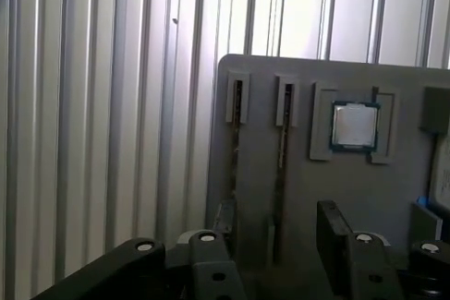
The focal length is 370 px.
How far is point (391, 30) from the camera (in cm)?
28.4
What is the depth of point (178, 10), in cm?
27.9
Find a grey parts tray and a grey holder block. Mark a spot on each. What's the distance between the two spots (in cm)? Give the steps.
Grey parts tray: at (265, 95), depth: about 27.6 cm
Grey holder block: at (440, 100), depth: about 25.8 cm
Offset in the image plane: about 12.3 cm
Depth offset = 27.6 - 25.8 = 1.8 cm
Total distance = sqrt(offset in the image plane^2 + depth offset^2) = sqrt(12.3^2 + 1.8^2) = 12.4 cm
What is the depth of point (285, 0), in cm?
28.0
